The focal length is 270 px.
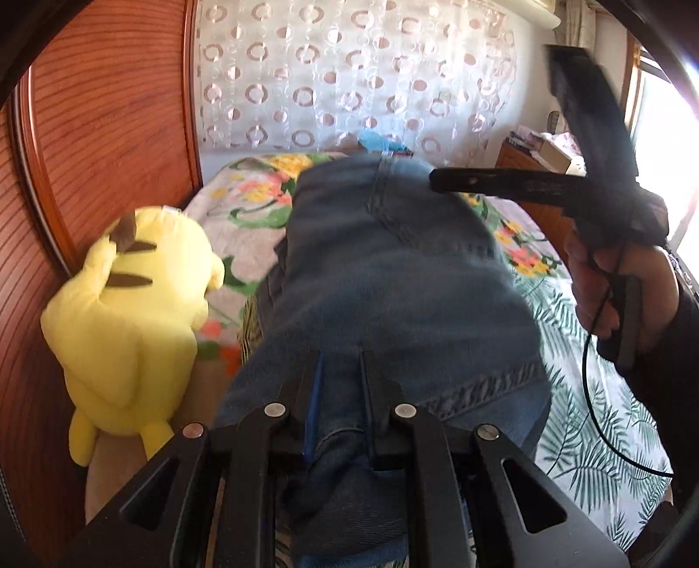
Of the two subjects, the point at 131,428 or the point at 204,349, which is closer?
the point at 131,428

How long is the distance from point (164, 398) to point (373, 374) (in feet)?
1.137

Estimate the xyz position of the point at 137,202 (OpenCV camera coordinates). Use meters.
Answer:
(-0.547, -0.246, 0.536)

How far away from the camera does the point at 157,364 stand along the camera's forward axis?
0.290 meters

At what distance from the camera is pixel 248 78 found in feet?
4.072

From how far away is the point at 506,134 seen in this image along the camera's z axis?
1.551m

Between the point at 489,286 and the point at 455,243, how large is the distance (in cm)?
4.0

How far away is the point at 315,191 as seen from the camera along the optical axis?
0.210 metres

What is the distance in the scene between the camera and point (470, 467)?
0.199 feet

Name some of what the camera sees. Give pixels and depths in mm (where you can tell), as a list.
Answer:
- wooden wardrobe [109,131]
- floral bedspread [576,394]
- jeans [393,271]: 148 mm
- yellow plush [131,306]: 290 mm

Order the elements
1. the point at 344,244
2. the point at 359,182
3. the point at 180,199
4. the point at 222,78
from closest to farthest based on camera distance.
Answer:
1. the point at 344,244
2. the point at 359,182
3. the point at 180,199
4. the point at 222,78

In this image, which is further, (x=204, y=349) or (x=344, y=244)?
(x=204, y=349)

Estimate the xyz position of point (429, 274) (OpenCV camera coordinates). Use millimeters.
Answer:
(48, -11, 144)

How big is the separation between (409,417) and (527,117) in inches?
95.68

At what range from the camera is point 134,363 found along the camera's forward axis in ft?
0.831

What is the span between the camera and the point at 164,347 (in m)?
0.307

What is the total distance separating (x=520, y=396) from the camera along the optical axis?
0.324 feet

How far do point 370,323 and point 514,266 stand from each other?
2.947 feet
